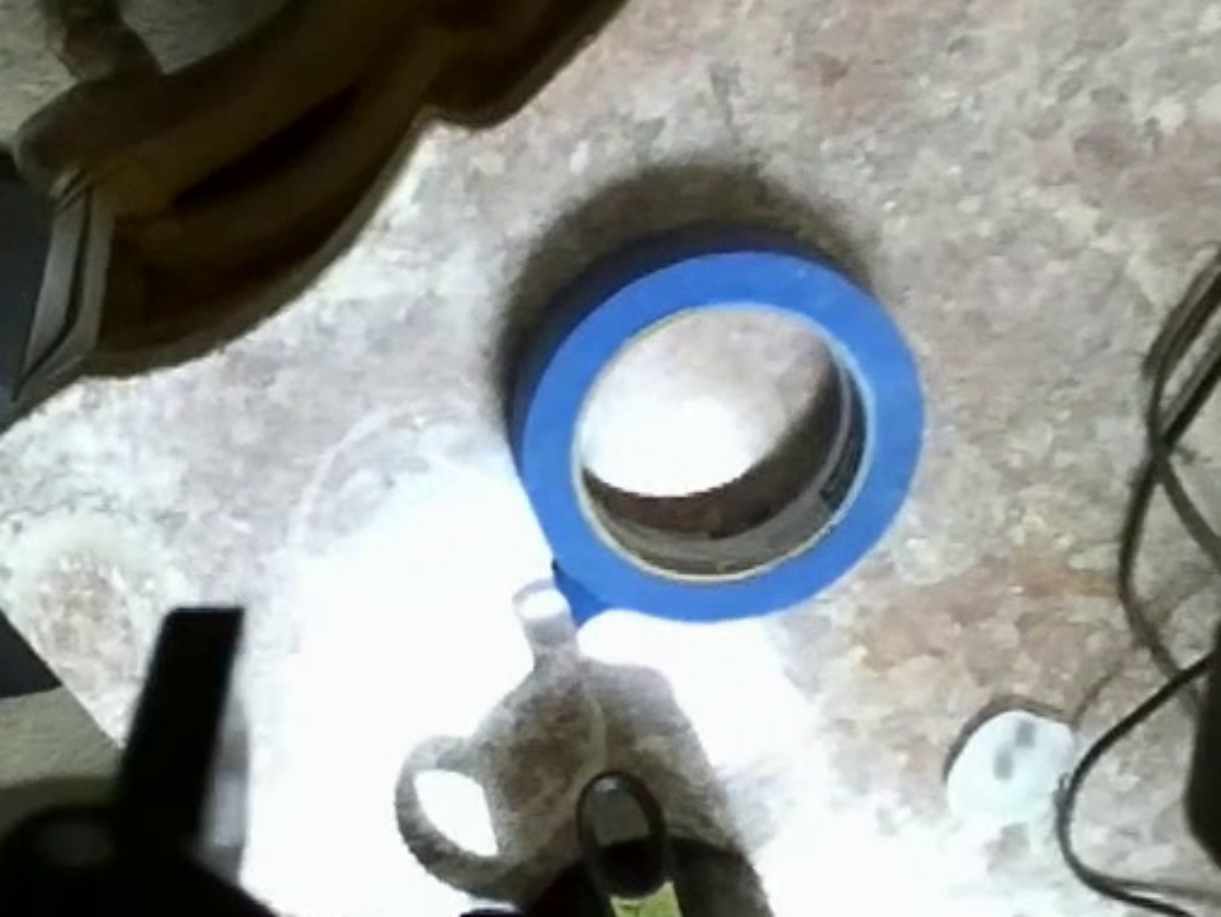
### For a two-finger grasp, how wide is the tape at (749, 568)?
To grasp the tape at (749, 568), the gripper must open about 106 mm.

